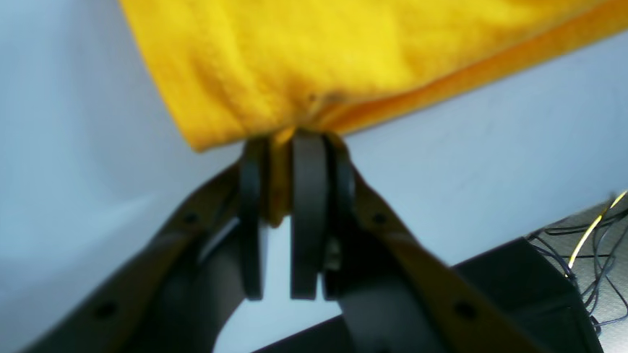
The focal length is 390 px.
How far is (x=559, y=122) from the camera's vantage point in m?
0.128

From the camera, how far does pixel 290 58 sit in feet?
0.349

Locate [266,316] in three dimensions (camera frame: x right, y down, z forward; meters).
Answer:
(-0.019, 0.055, 0.153)

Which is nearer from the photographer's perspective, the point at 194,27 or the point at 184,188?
the point at 194,27

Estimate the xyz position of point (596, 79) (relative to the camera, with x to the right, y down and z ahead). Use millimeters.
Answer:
(85, -29, 123)

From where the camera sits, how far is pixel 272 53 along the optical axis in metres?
0.106

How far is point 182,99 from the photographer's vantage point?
10.7 cm

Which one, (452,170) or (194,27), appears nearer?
(194,27)

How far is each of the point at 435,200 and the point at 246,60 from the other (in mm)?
78

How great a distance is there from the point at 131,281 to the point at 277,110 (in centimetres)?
6.1

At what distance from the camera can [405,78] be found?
0.118 m

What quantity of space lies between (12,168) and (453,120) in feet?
0.503

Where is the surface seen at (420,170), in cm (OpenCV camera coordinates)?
(3.6, -0.2, 13.4)

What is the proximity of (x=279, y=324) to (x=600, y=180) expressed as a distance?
12.4cm

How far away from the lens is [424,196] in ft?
0.450

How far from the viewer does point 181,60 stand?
0.104m

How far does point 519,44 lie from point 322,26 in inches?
2.34

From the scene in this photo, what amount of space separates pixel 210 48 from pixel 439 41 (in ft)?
0.216

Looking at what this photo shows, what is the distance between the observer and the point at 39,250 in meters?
0.145

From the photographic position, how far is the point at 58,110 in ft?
0.412
